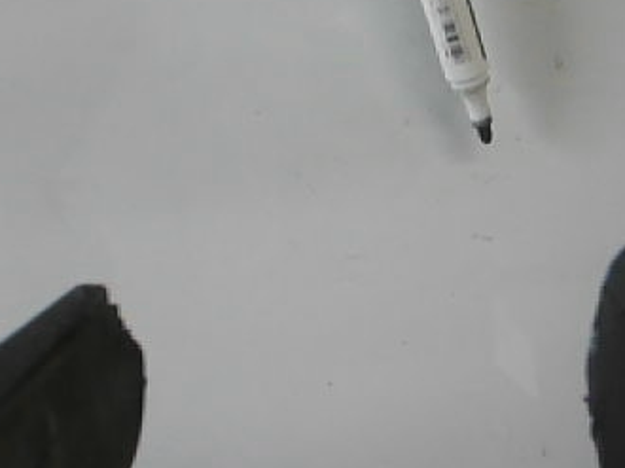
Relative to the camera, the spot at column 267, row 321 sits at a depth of 357 mm.
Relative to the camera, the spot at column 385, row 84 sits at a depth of 316 mm.
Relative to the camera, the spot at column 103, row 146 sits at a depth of 331 mm.
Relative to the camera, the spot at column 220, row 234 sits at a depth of 343 mm.
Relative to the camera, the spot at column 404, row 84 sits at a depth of 315 mm.
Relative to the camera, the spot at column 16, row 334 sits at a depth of 106 mm.
